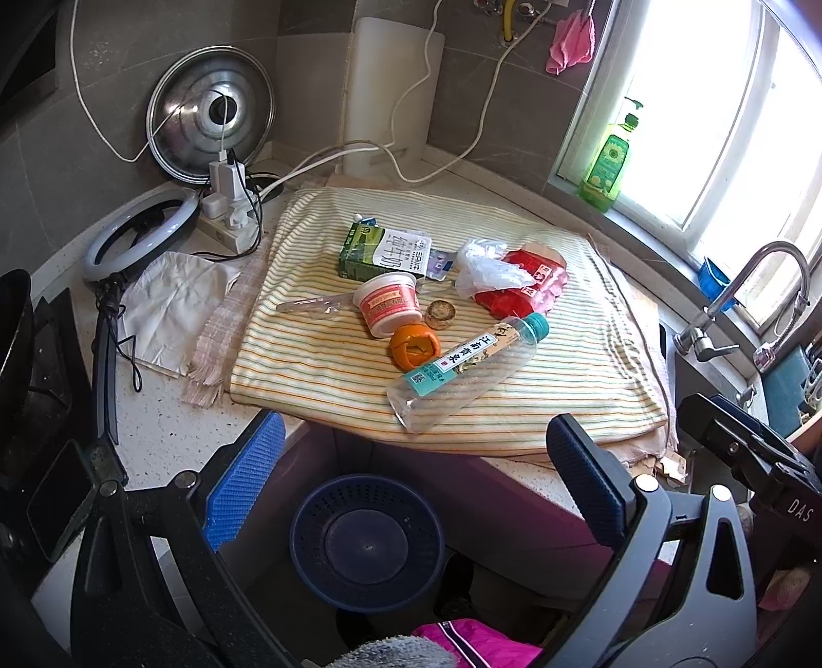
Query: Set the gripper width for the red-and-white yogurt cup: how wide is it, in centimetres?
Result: approx. 5.9 cm
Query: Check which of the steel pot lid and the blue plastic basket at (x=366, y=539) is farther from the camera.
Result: the blue plastic basket
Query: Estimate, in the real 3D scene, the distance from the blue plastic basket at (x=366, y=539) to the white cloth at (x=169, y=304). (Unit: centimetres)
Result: approx. 62.8 cm
